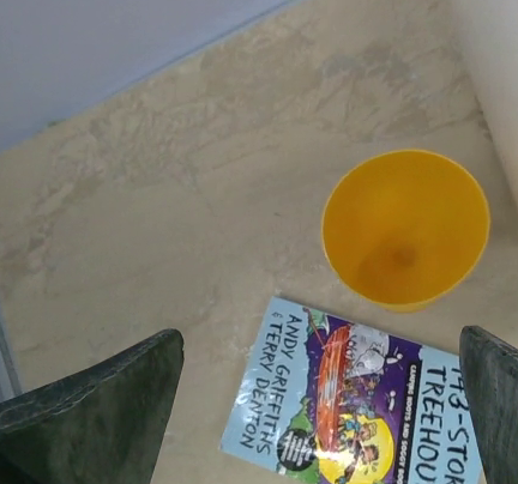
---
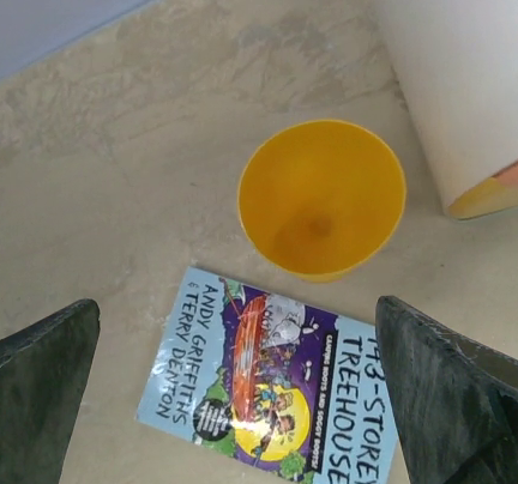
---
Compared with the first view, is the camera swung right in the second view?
yes

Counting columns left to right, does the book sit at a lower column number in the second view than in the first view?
yes

